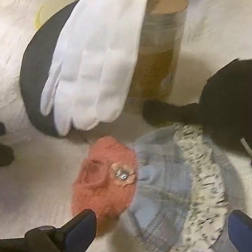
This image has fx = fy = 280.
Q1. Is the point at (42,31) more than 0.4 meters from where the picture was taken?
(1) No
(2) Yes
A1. (1)

